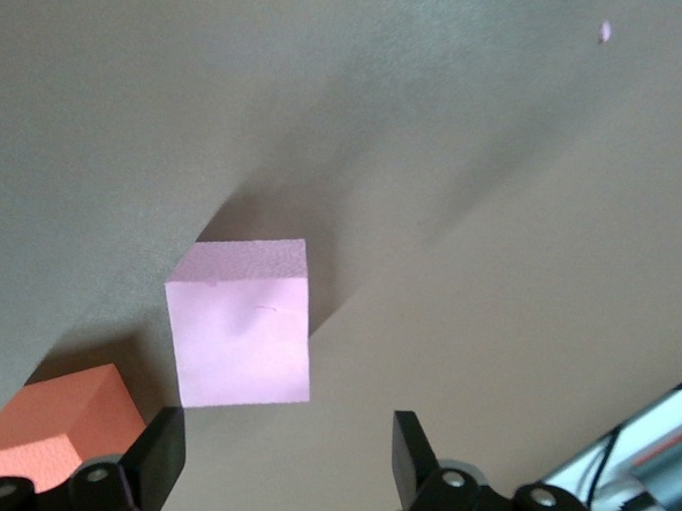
Q1. Sweeping a ruler's edge top-to-bottom across the picture, which object does it meet first, the pink block at pixel <237, 295> or the orange block at pixel <63, 421>?
A1. the pink block

Q2. Which direction, left or right, would the orange block at pixel <63, 421> need to go to end up on the other side of the pink block at pixel <237, 295> as seen by the camera?
A2. right

Q3. After a left-right flip of the image, is the pink block at pixel <237, 295> to the right or left of the orange block at pixel <63, 421>?
A3. left

